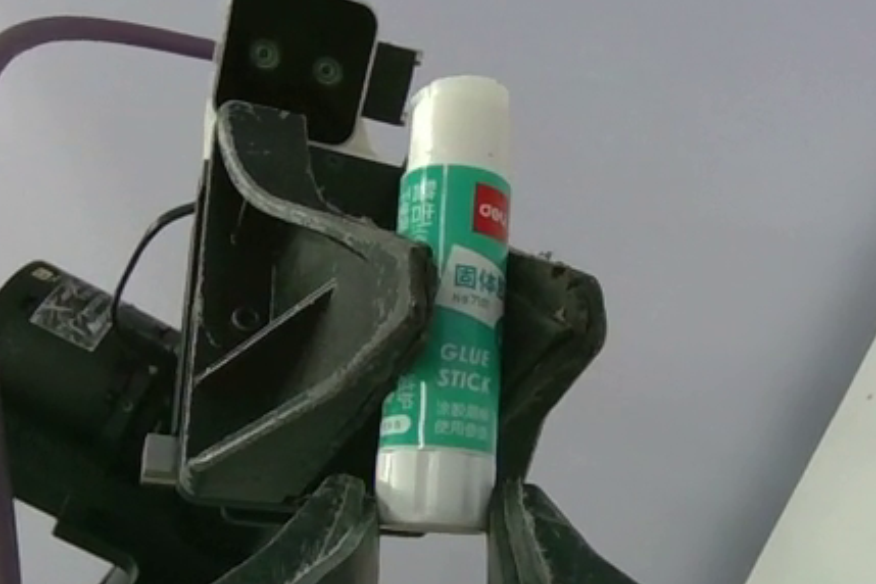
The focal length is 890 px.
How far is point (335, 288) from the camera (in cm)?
15.8
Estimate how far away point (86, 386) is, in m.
0.266
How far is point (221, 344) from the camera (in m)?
0.195
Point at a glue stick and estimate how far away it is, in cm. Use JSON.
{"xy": [454, 195], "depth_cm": 14.8}
